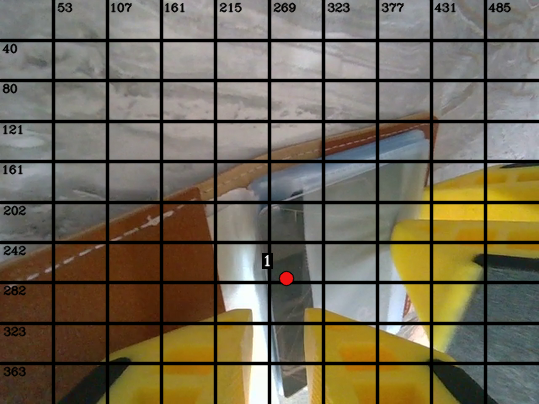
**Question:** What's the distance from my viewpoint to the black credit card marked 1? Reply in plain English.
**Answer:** It's 0.10 m away.

